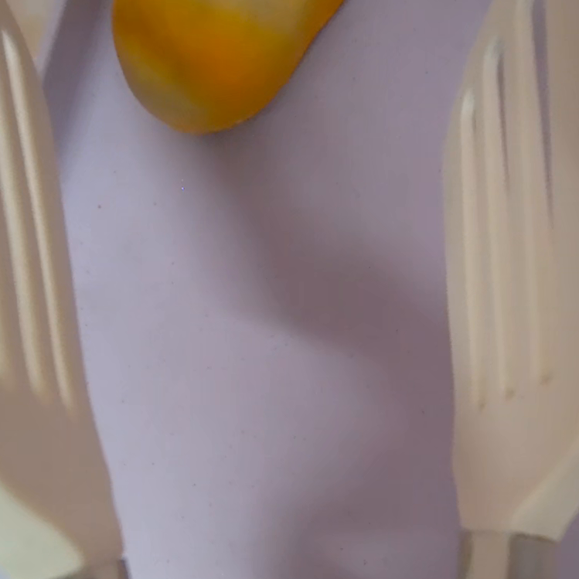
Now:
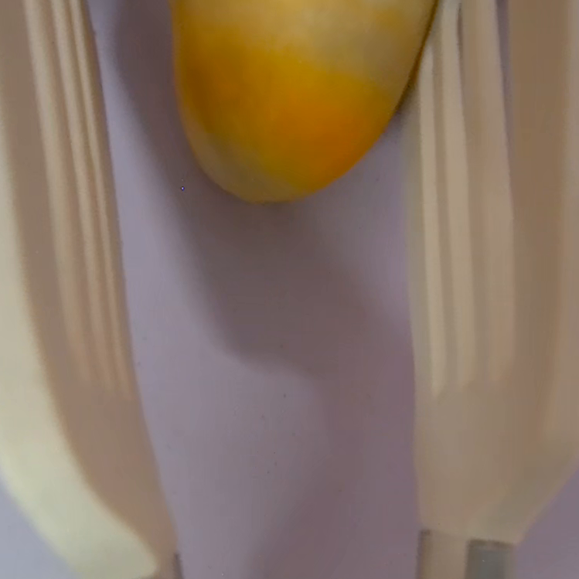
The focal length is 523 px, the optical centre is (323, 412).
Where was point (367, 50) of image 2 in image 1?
out of view
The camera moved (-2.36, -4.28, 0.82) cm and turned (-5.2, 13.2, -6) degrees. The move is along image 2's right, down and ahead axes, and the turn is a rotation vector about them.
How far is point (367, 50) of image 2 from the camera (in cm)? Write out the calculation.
Match in image 1: out of view, so can't triangulate
Depth: about 7.8 cm
